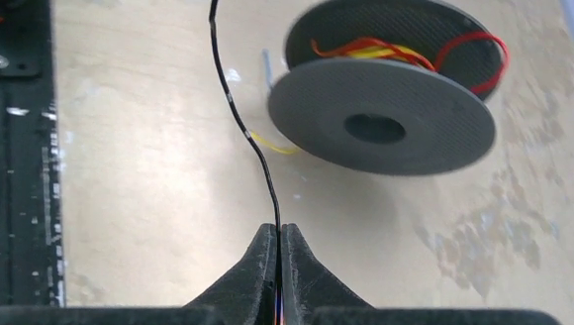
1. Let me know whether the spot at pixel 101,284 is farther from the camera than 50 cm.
no
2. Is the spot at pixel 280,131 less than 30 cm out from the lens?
no
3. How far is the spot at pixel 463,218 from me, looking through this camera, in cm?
50.6
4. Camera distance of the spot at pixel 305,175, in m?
0.468
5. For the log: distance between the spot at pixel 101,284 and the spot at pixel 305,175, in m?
0.229
